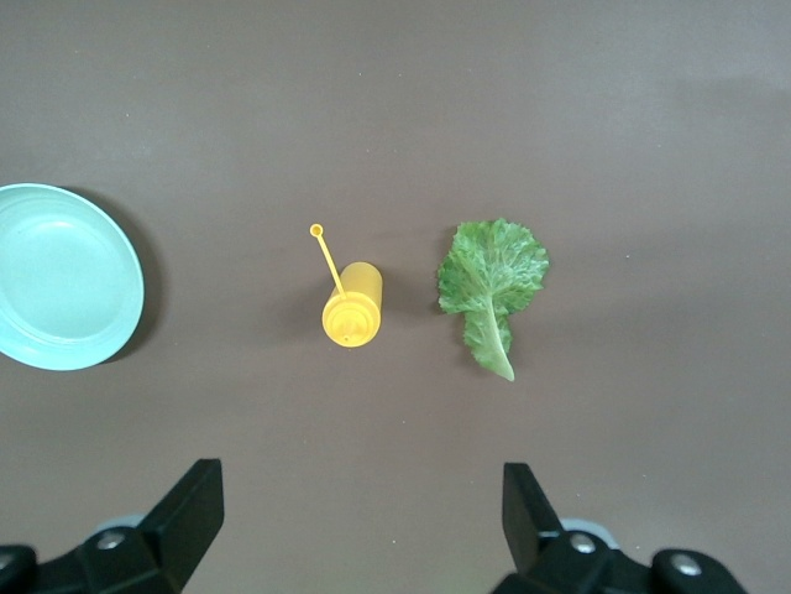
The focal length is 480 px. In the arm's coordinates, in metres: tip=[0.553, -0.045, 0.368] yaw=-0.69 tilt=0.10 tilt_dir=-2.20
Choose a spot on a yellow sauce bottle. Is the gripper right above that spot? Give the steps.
Yellow sauce bottle: at (354, 303)
Where the gripper would land: (380, 309)
Offset right in the image: about -0.020 m
Offset up in the image: about 0.008 m
Image right, in the arm's axes = (cos(yaw), sin(yaw)) = (cos(-0.69), sin(-0.69)) = (0.771, -0.637)
Image up, in the arm's axes = (-sin(yaw), cos(yaw)) = (0.637, 0.771)
Move = offset right * image right + offset up * image up = -0.020 * (0.771, -0.637) + 0.008 * (0.637, 0.771) = (-0.010, 0.019) m
New position = tip + move = (0.553, -0.045) + (-0.010, 0.019) = (0.543, -0.026) m
Length of the move = sqrt((-0.010)^2 + 0.019^2) = 0.021 m
Lined up (within 0.02 m)? 0.021 >= 0.02, so no
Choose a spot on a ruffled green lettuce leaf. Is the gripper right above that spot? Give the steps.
Ruffled green lettuce leaf: at (492, 280)
Where the gripper would land: (380, 309)
Offset right in the image: about 0.117 m
Offset up in the image: about 0.002 m
Image right, in the arm's axes = (cos(yaw), sin(yaw)) = (cos(-0.69), sin(-0.69)) = (0.771, -0.637)
Image up, in the arm's axes = (-sin(yaw), cos(yaw)) = (0.637, 0.771)
Move = offset right * image right + offset up * image up = 0.117 * (0.771, -0.637) + 0.002 * (0.637, 0.771) = (0.091, -0.073) m
New position = tip + move = (0.553, -0.045) + (0.091, -0.073) = (0.644, -0.118) m
Length of the move = sqrt(0.091^2 + (-0.073)^2) = 0.117 m
Lined up (within 0.02 m)? 0.117 >= 0.02, so no
